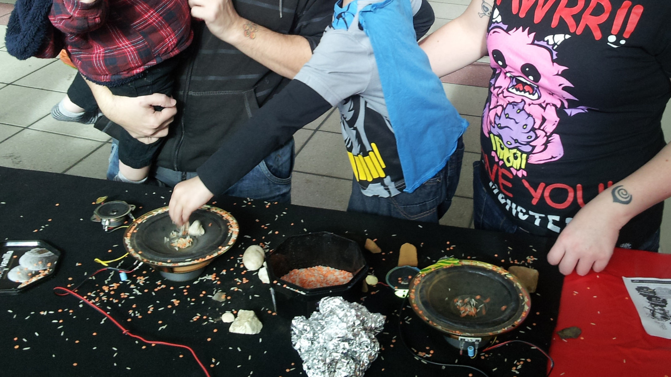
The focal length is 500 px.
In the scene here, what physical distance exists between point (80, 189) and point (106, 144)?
170 centimetres

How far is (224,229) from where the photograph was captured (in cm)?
102

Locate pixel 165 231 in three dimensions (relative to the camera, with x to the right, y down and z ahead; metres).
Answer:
(-0.36, 0.09, 1.04)

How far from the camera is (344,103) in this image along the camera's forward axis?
120 cm

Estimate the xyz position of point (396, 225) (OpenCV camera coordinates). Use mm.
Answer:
(137, 83, 1107)

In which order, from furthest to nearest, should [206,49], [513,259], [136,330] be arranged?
[206,49], [513,259], [136,330]

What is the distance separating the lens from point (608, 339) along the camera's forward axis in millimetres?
837

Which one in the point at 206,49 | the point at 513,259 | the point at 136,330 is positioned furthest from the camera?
the point at 206,49

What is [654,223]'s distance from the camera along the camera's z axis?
3.59 feet

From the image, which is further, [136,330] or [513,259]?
[513,259]

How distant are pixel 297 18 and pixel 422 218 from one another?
0.62 m

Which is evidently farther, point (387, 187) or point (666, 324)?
point (387, 187)

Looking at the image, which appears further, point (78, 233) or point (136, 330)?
point (78, 233)

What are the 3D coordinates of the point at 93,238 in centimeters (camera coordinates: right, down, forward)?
(-52, 11, 107)

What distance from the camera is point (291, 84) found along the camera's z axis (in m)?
1.00

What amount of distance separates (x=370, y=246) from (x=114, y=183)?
679 millimetres

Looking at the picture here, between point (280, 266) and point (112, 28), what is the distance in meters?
0.63

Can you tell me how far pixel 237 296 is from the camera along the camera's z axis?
0.93 m

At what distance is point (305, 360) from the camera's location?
760mm

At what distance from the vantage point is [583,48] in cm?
94

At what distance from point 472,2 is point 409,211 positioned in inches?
21.0

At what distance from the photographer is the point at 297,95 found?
990 mm

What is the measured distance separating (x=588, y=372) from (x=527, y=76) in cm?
57
